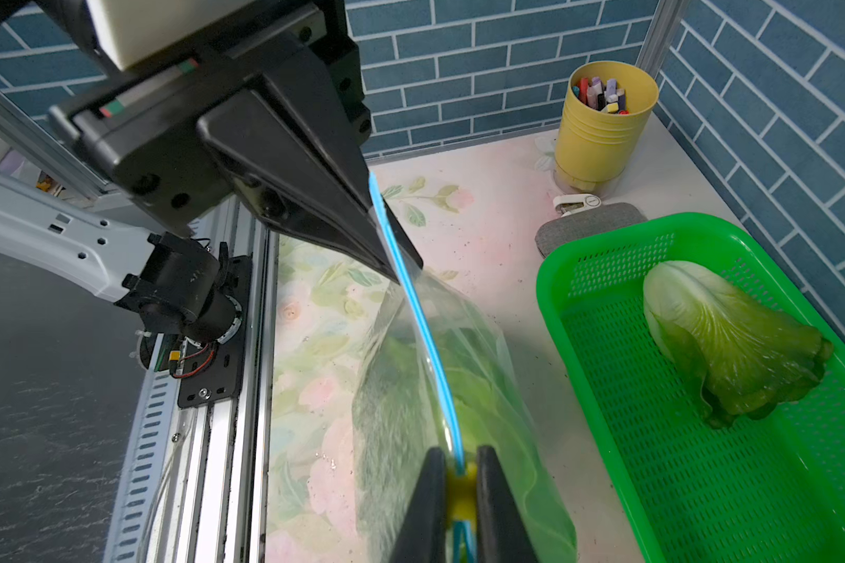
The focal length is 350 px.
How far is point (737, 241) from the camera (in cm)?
41.0
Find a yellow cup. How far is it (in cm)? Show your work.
Position in the image: (599, 136)
Endpoints: (563, 108), (636, 142)
Apparent size = √((636 − 563)² + (142 − 108)²) = 81 px
Physical size ≈ 10.6 cm
Depth = focal length × physical size / apparent size = 350 × 10.6 / 81 = 45.8 cm
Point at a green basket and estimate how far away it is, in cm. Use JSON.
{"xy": [822, 483], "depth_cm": 36.0}
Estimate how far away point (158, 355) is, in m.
0.46
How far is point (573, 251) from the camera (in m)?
0.42
